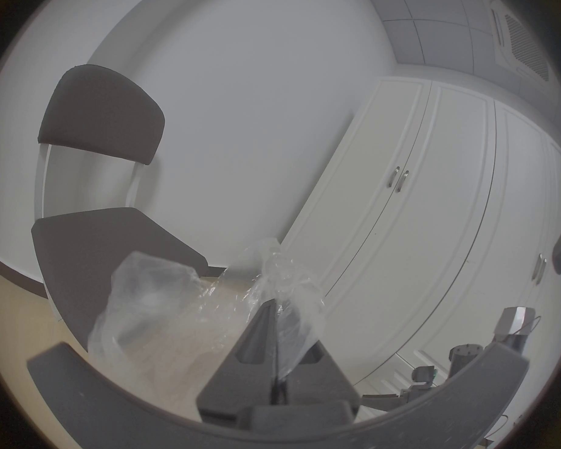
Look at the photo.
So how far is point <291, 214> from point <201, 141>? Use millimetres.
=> Approx. 783mm
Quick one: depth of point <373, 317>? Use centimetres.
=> Approx. 53.1cm
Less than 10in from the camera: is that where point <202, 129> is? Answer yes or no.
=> No
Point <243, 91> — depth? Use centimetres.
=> Approx. 57.3cm
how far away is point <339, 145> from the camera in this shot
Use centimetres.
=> Approx. 82.0cm
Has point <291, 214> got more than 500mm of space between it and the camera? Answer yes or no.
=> Yes
